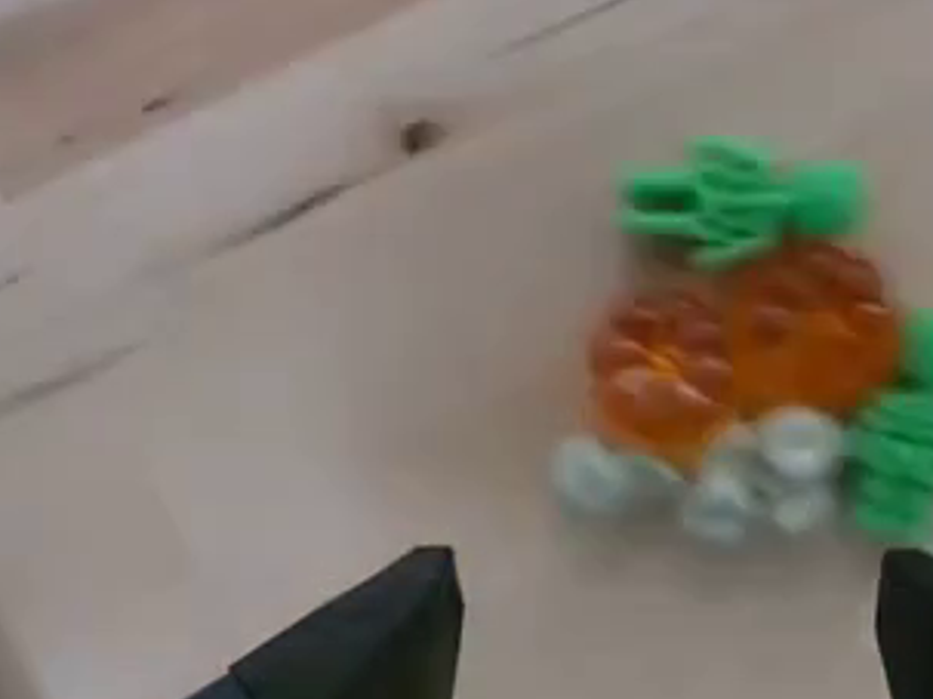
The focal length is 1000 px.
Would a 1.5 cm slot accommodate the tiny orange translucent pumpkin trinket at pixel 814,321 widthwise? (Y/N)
N
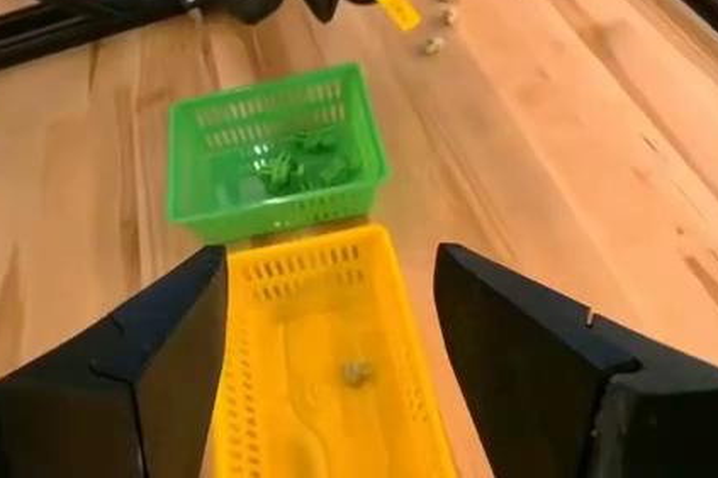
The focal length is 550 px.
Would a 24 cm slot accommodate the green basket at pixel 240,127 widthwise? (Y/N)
Y
